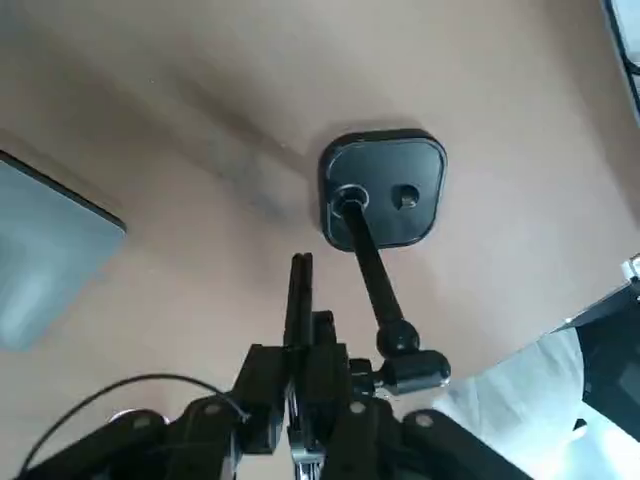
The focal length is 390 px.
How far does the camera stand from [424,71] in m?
0.333

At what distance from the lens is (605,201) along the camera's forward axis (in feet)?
1.499

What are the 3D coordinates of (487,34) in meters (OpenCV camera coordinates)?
(0.139, -0.177, 0.324)

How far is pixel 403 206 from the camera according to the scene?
37.2 centimetres

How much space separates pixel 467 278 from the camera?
49.3cm

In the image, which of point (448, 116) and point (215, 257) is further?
point (215, 257)

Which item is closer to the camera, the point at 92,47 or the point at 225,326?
the point at 92,47

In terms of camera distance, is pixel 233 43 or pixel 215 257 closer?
pixel 233 43

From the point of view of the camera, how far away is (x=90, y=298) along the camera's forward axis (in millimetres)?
412

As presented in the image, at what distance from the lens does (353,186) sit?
0.368 meters

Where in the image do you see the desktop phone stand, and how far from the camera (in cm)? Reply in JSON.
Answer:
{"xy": [383, 190], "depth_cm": 37.5}

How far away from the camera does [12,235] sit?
1.126ft

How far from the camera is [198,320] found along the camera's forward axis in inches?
17.96

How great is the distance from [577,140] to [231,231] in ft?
1.218

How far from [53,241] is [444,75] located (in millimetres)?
384

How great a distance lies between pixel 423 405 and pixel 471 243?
34.2cm

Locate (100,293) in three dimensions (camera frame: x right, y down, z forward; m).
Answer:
(-0.237, 0.053, 0.410)

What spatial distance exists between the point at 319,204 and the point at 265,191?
0.184 ft
